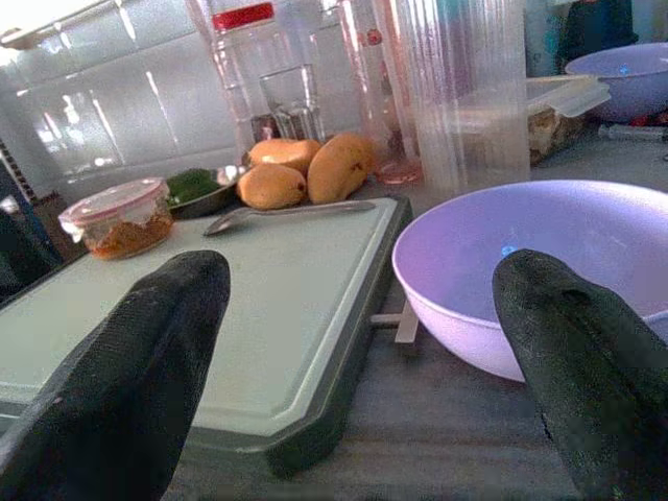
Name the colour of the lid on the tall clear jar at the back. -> Red
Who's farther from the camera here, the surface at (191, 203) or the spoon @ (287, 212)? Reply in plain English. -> Given the surface at (191, 203) and the spoon @ (287, 212), the farther one from the lens is the surface at (191, 203).
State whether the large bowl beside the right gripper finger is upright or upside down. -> Upright
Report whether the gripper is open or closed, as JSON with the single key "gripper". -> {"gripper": "open"}
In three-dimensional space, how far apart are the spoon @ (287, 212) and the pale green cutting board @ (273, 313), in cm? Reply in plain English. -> The real-world distance between the spoon @ (287, 212) and the pale green cutting board @ (273, 313) is approximately 16.4 cm.
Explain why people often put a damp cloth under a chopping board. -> A damp cloth stops the board from sliding around while you cut.
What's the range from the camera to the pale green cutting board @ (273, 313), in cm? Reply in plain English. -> From the lens, the pale green cutting board @ (273, 313) is about 27.0 cm away.
